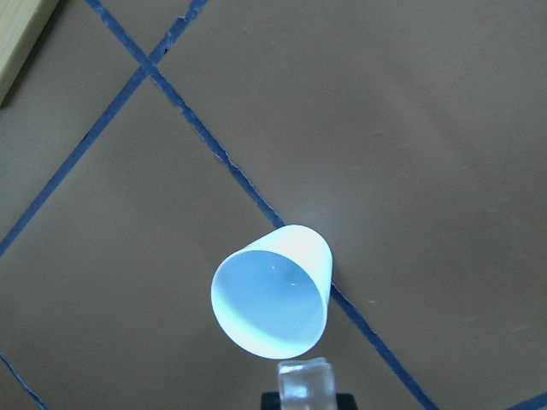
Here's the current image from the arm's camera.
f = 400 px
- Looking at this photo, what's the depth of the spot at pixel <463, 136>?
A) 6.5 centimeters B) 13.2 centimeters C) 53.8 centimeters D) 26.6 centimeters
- D) 26.6 centimeters
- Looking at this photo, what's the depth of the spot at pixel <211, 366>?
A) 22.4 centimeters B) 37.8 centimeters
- B) 37.8 centimeters
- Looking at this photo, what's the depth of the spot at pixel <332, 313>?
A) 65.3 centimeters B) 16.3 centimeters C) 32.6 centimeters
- C) 32.6 centimeters
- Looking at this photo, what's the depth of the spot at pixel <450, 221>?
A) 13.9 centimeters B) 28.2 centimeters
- B) 28.2 centimeters
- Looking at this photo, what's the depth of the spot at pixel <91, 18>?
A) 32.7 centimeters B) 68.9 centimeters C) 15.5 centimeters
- A) 32.7 centimeters
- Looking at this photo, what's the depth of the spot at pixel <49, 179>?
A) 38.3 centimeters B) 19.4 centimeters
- A) 38.3 centimeters
